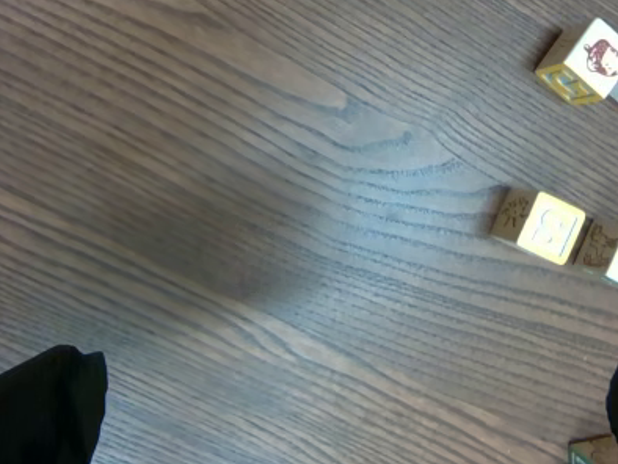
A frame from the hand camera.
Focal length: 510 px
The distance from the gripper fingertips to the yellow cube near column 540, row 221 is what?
about 19.7cm

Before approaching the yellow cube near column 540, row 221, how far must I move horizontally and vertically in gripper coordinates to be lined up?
right: 10.4cm, down: 5.4cm

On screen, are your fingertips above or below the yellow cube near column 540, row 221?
below

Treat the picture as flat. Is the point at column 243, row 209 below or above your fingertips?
above

